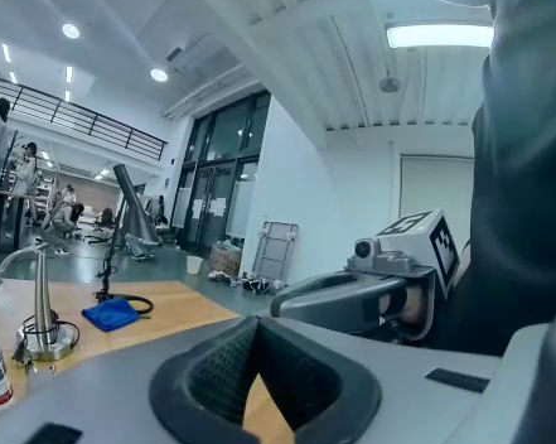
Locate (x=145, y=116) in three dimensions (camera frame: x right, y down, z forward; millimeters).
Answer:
(-3851, -3202, 4437)

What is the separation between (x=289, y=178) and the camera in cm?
305.4

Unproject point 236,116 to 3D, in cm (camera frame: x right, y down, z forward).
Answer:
(-101.3, -270.7, 442.3)

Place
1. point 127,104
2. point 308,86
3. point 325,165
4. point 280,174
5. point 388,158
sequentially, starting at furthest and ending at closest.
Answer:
point 127,104 > point 280,174 > point 325,165 > point 388,158 > point 308,86

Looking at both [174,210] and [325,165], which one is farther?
[174,210]

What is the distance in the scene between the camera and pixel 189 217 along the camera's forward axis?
180.07 inches

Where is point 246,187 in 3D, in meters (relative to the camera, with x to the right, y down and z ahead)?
(-0.649, -0.727, 3.873)

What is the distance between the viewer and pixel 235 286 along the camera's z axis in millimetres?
2682

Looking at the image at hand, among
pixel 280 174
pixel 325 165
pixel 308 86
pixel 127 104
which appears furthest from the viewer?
pixel 127 104

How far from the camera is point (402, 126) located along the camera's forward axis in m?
2.28

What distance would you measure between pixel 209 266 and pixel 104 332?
3205mm

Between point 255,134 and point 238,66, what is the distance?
1585 millimetres

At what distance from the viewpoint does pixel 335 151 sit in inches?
108.19

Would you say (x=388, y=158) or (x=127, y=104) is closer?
(x=388, y=158)

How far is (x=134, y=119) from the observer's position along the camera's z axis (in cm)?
416.8

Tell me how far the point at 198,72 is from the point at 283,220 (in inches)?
170.38

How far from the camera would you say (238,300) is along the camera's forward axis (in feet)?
7.11

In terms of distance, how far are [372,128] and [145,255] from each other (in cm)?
404.0

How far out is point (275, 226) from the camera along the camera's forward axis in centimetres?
303.0

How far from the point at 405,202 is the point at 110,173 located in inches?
274.33

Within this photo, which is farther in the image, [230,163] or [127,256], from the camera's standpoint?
[230,163]

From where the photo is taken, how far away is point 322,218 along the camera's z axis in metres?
2.70

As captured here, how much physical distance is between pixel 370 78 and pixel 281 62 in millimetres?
929
